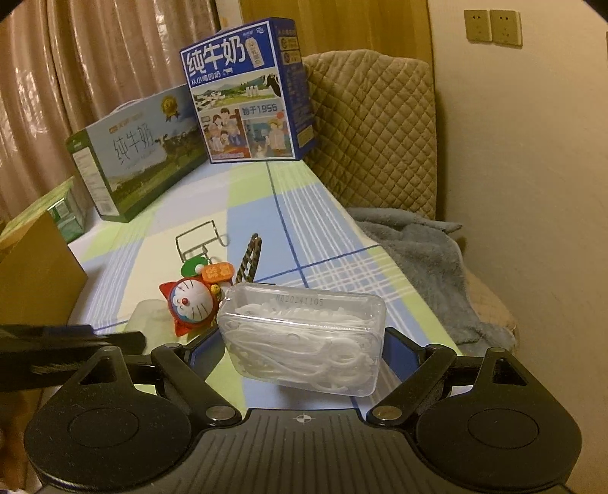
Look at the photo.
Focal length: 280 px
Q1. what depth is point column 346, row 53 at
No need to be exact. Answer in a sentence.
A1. I'd say 0.51 m.

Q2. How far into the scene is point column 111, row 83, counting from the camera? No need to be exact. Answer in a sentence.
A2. It's 0.97 m away.

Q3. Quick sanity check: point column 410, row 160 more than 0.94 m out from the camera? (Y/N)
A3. N.

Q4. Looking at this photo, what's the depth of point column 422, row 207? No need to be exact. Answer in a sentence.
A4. That's 0.76 m.

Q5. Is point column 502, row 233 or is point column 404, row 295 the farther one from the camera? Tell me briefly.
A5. Point column 502, row 233, by depth.

